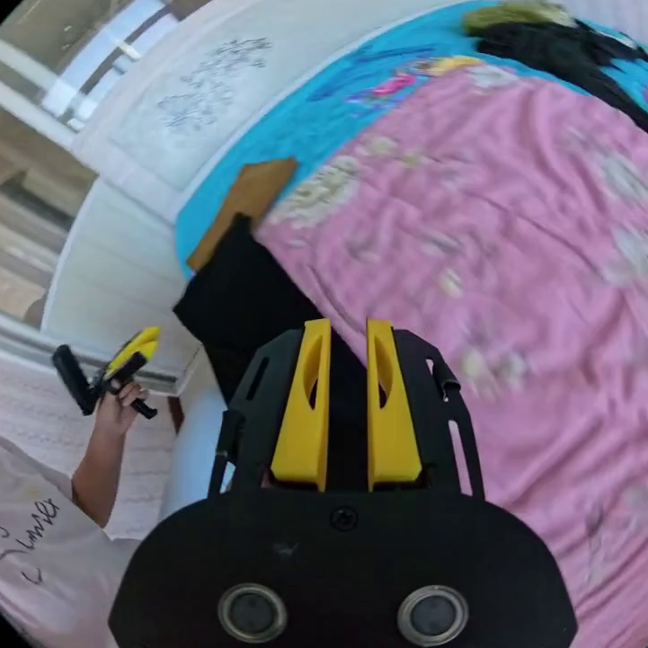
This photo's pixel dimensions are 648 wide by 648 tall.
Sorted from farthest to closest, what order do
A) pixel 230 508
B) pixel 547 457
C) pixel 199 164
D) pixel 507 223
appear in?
pixel 199 164
pixel 507 223
pixel 547 457
pixel 230 508

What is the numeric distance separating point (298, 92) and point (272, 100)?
0.10 meters

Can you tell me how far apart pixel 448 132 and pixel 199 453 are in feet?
2.34

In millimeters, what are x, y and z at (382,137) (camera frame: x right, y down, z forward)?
(111, -370, 413)

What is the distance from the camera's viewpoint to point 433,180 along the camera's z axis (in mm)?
316

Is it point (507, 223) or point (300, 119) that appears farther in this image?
point (300, 119)

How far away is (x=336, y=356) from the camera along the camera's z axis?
1.013 ft

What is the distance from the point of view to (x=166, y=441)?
3.878 feet

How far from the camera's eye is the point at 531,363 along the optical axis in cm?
19.6

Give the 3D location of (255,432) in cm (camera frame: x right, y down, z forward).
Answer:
(-2.0, 3.2, 6.9)

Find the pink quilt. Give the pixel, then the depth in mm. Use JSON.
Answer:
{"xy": [560, 267], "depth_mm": 198}

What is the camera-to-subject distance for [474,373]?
0.22 metres

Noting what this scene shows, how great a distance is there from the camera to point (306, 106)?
24.69 inches

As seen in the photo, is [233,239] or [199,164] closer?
[233,239]

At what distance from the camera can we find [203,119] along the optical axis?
2.133 ft

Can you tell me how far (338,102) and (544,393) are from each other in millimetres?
823

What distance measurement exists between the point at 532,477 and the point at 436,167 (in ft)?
1.38

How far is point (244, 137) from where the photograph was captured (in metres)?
0.74
